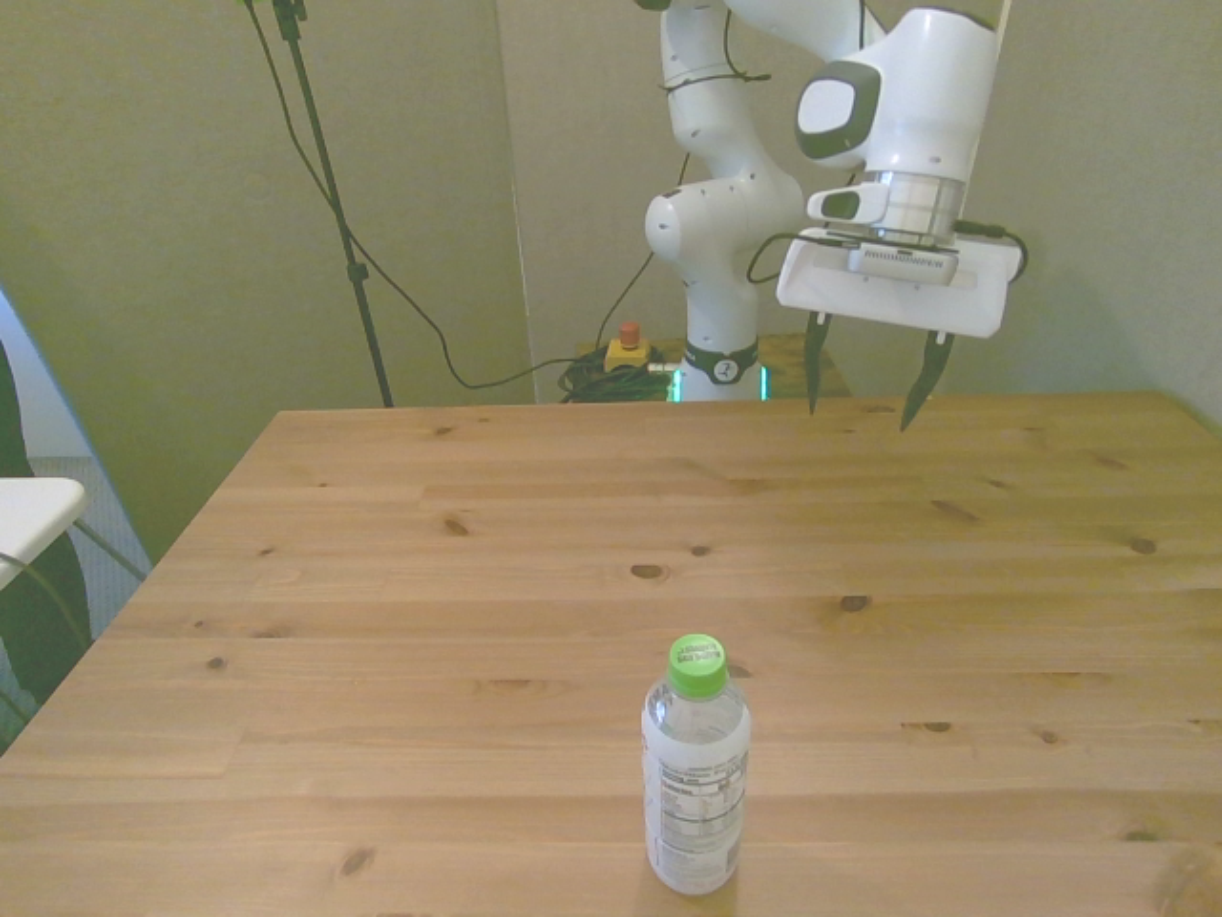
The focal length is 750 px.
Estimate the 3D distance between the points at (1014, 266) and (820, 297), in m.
0.164
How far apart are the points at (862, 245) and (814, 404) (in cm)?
15.0
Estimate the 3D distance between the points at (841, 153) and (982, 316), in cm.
19.2
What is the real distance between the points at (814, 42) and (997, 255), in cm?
35.3
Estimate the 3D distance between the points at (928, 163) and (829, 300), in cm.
13.5
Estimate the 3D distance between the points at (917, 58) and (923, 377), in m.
0.264
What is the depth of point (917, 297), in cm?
66.0
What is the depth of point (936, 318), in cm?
66.0
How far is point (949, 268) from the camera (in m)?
0.650
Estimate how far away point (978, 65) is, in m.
0.592
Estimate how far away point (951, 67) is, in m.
0.589
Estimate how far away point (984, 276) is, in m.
0.641
